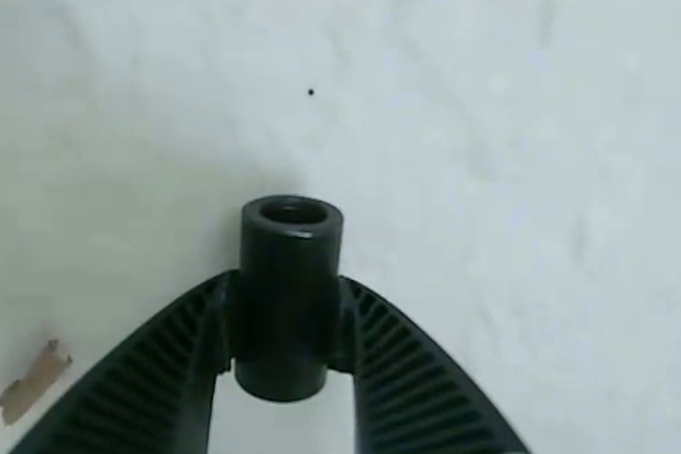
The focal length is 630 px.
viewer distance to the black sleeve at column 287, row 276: 11.2 cm
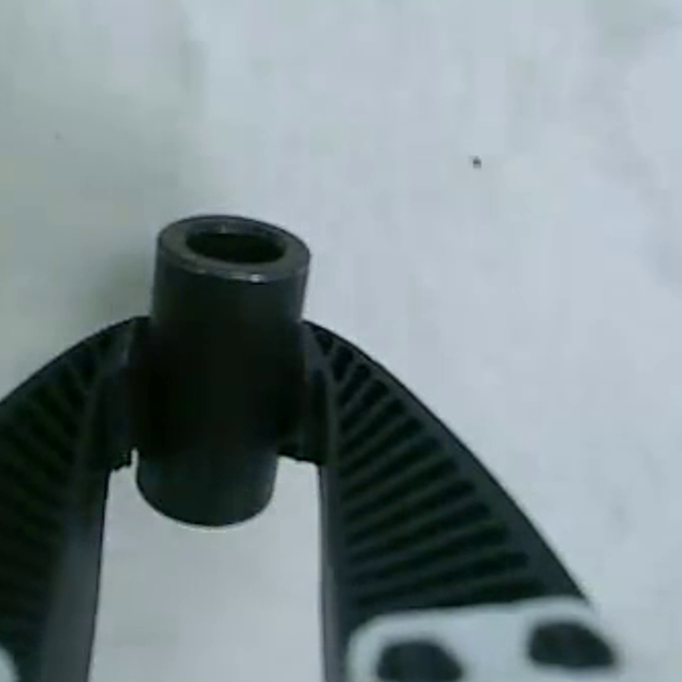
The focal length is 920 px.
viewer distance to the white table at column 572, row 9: 12.9 cm
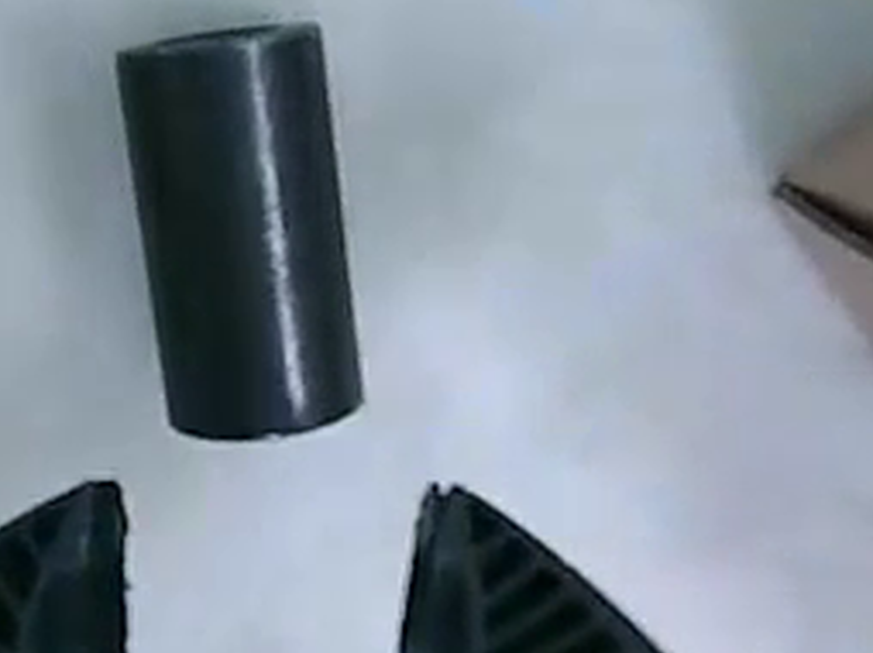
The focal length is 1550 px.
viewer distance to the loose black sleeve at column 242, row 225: 14.3 cm
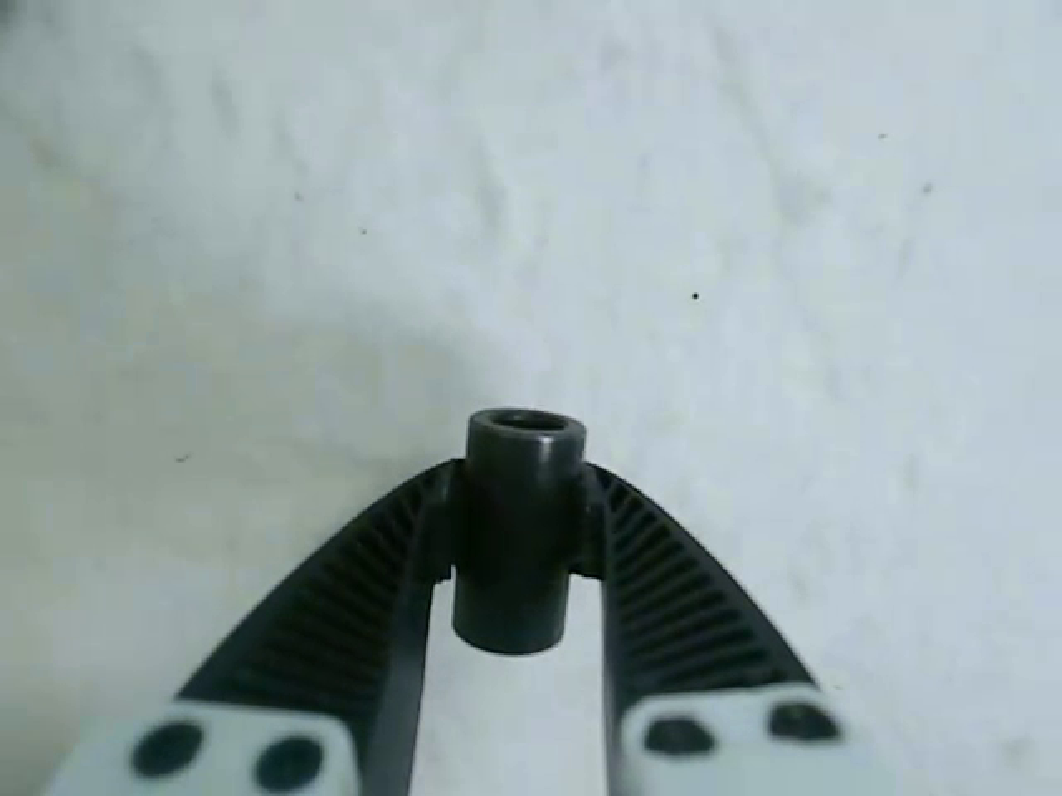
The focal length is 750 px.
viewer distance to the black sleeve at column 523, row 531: 11.9 cm
